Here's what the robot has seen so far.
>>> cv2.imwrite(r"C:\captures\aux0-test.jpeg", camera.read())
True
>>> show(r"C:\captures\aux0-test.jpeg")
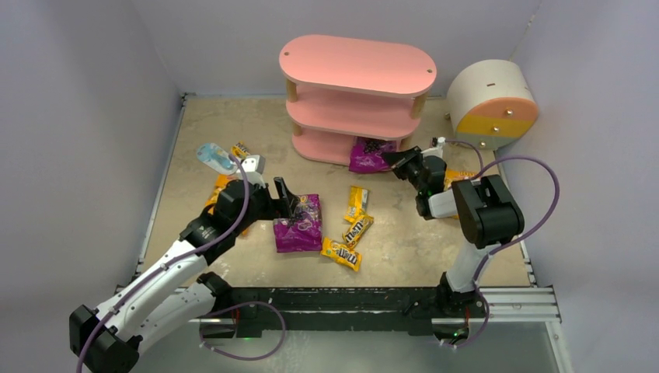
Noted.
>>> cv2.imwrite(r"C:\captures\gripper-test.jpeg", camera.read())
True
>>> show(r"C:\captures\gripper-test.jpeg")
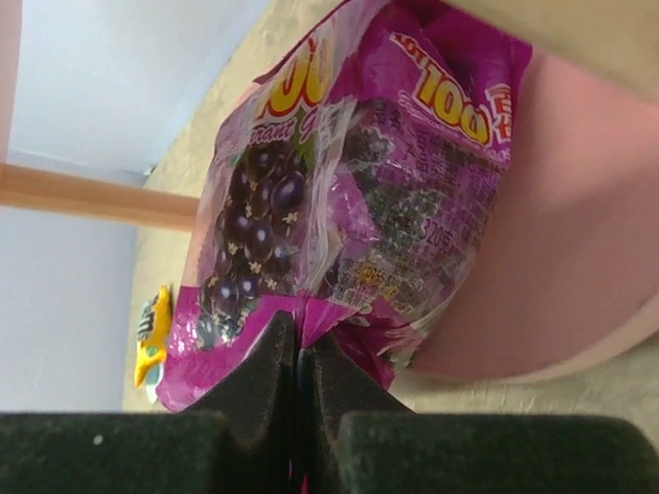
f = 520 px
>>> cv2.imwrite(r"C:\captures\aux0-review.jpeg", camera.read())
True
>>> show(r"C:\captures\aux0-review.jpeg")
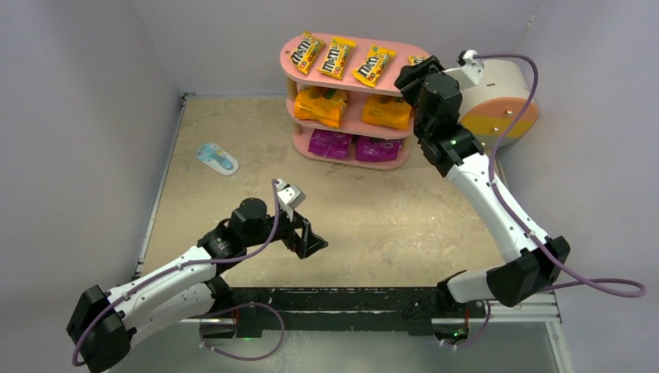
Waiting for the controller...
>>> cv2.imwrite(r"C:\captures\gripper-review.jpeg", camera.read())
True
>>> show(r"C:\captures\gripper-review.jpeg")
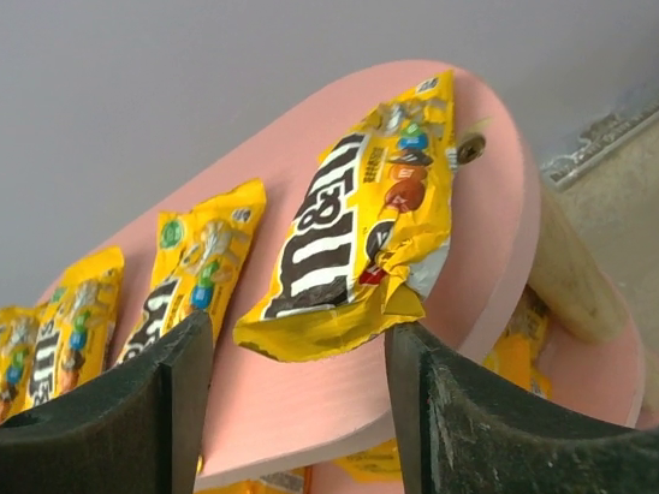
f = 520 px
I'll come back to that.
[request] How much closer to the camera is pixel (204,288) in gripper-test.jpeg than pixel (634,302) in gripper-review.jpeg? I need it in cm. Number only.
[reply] 29.2
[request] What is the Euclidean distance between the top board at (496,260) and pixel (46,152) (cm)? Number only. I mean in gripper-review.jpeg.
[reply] 46.2
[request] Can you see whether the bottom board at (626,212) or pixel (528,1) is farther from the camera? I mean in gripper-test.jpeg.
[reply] bottom board at (626,212)
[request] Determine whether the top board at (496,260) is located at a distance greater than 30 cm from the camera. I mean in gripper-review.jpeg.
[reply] Nope
